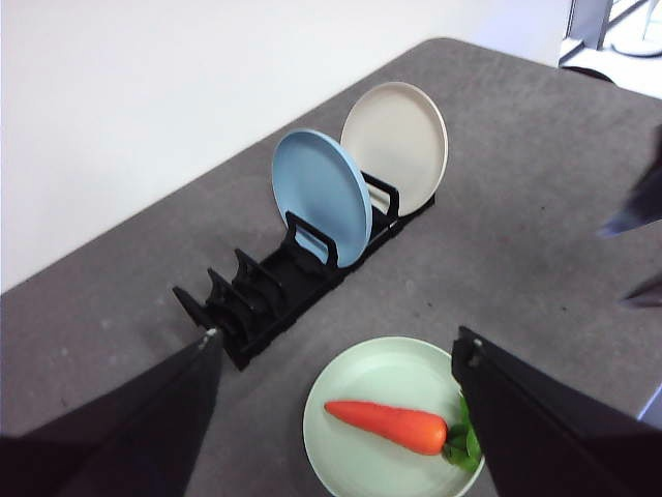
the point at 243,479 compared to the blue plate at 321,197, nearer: the point at 243,479
